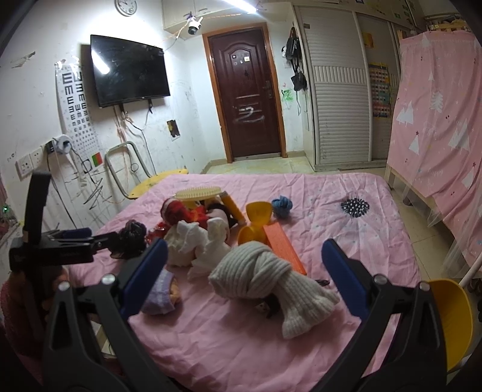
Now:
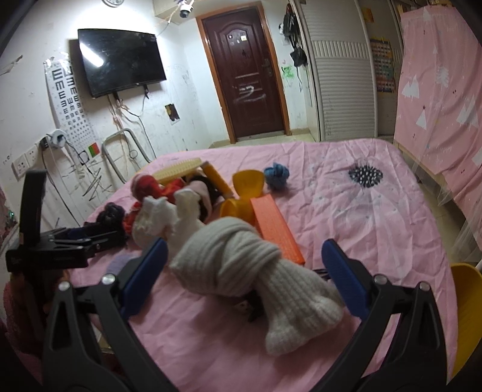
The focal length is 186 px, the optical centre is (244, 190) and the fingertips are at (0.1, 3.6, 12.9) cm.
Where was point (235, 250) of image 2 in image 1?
[263, 264]
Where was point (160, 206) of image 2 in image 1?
[193, 230]
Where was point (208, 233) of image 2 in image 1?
[241, 253]
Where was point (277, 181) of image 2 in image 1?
[283, 211]
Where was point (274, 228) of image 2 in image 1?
[283, 249]
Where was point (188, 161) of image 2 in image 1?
[205, 188]
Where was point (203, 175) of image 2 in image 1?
[220, 202]
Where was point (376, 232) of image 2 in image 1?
[360, 253]
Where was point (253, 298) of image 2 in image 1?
[270, 300]
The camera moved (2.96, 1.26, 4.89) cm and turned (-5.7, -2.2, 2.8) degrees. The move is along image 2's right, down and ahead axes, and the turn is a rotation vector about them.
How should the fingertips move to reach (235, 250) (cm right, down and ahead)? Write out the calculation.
Same point in image 1: (263, 264)
Lens distortion: small
Corrected for the turn = (263, 264) rotated by (5.7, 2.2, -2.8) degrees = (273, 242)
Parallax in x = 273 − 235 = 38 px
Pixels from centre = 273 − 244 = 29 px
Depth = (focal length × move right − pixels from centre × move ahead) ÷ parallax = (186 × 2.96 − 29 × 4.89) ÷ 38 = (550.56 − 141.81) ÷ 38 = 408.75 ÷ 38 = 10.8 cm
Right of the camera = (x − centre x) × depth ÷ focal length = (235 − 244) × 10.8 ÷ 186 = -0.5 cm
Down from the camera = (y − centre y) × depth ÷ focal length = (250 − 190) × 10.8 ÷ 186 = 3.5 cm
Offset = (right, down, depth) − fingertips = (-0.5, 3.5, 10.8) − (0.1, 3.6, 12.9) = (-0.6, -0.1, -2.1) cm
Between the fingers? yes
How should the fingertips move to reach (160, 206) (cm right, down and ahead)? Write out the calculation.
Same point in image 1: (193, 230)
Lens distortion: too large to triangulate
Estimated depth ≈ 15.6 cm
Right of the camera ≈ -7.6 cm
Down from the camera ≈ 1.5 cm
Offset = (right, down, depth) − fingertips = (-7.6, 1.5, 15.6) − (0.1, 3.6, 12.9) = (-7.7, -2.1, 2.7) cm
Between the fingers? no
